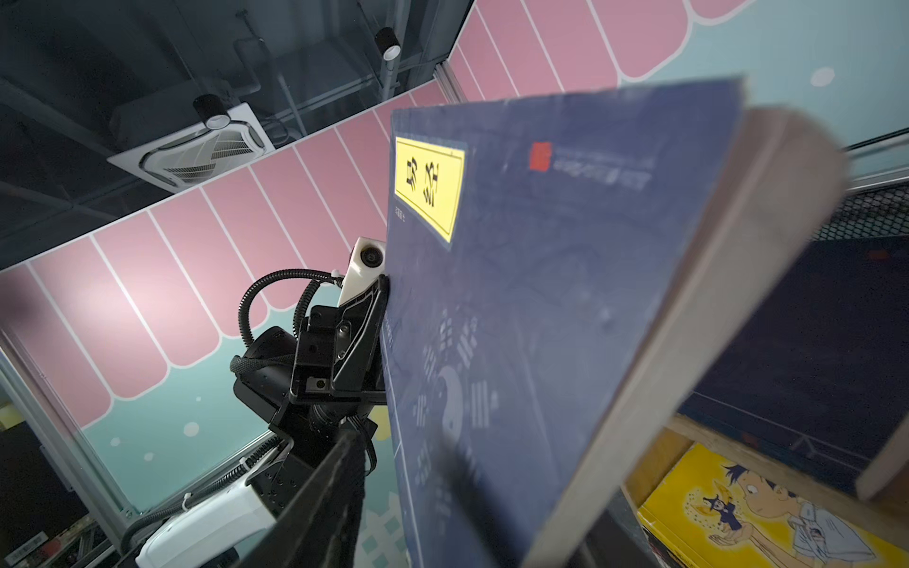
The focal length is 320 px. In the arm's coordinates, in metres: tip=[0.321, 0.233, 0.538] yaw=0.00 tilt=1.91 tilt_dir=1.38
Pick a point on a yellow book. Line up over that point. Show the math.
Yellow book: pixel (717, 513)
Spot straight below the gripper: (442, 453)
Offset right in the image ≈ 0.135 m
Offset up in the image ≈ 0.162 m, ignoring height (the point only appears below the landing spot because of the viewpoint)
Image right, in the arm's axes = (cos(yaw), sin(yaw)) = (cos(0.00), sin(0.00)) = (1.000, 0.000)
Image up, in the arm's axes = (-sin(yaw), cos(yaw)) = (0.000, 1.000)
Move = offset right · image right + offset up · image up = 0.135 · (1.000, 0.000) + 0.162 · (0.000, 1.000) = (0.135, 0.162) m
Target = tip + move = (0.321, 0.233) + (0.135, 0.162) = (0.456, 0.395) m
Length of the move = √(0.135² + 0.162²) = 0.211 m
Lined up to begin with (within 0.02 m)? 0.211 ≥ 0.02, so no
